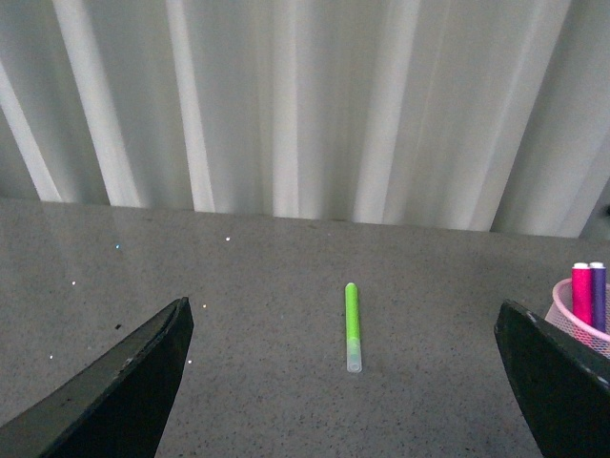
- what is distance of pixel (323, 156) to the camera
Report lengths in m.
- 0.625 meters
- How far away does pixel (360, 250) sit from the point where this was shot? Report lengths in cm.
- 60.0 centimeters
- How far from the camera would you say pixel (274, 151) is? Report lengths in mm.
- 615 millimeters
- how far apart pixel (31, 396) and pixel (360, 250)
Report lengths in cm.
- 44.4 centimeters
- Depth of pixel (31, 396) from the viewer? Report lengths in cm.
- 36.5 centimeters
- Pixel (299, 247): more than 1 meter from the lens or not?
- no
